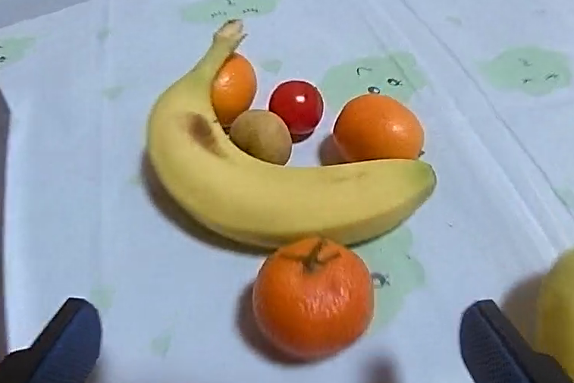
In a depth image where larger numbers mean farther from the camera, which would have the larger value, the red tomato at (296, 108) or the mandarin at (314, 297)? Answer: the red tomato
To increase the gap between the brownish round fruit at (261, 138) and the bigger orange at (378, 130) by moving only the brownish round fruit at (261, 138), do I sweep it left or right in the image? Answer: left
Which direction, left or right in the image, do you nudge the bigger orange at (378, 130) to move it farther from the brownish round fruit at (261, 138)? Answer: right
